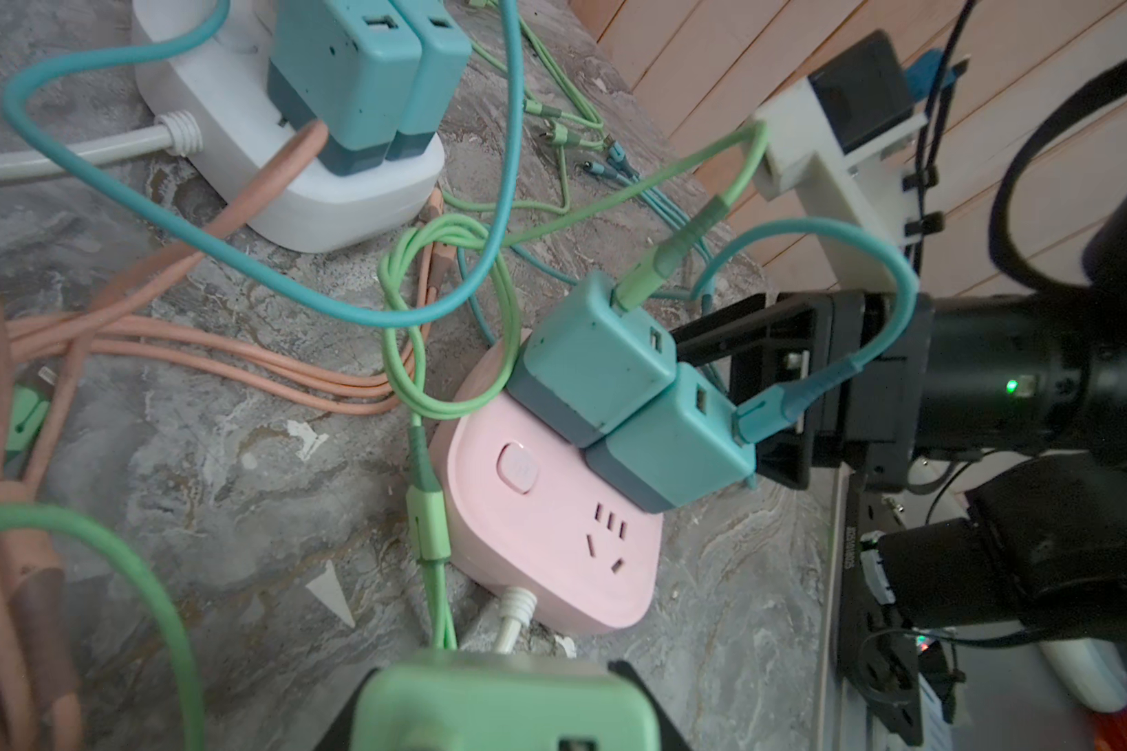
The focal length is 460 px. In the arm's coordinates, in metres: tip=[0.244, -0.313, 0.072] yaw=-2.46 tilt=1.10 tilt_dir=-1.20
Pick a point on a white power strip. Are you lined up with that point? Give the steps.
White power strip: pixel (329, 210)
Going straight down, the gripper lands at: (387, 702)
Gap right in the picture ≈ -0.051 m
Gap up in the picture ≈ 0.145 m
Picture right, in the arm's axes = (cos(yaw), sin(yaw)) = (cos(-2.46), sin(-2.46)) = (-0.777, -0.630)
Picture up, in the arm's axes = (-sin(yaw), cos(yaw)) = (0.630, -0.777)
Move = gap right × picture right + gap up × picture up = -0.051 × (-0.777, -0.630) + 0.145 × (0.630, -0.777) = (0.131, -0.081) m
Target = tip + move = (0.244, -0.313) + (0.131, -0.081) = (0.375, -0.394) m
Distance to move = √(0.131² + (-0.081)²) = 0.154 m
Lined up (within 0.02 m)? 0.154 ≥ 0.02, so no
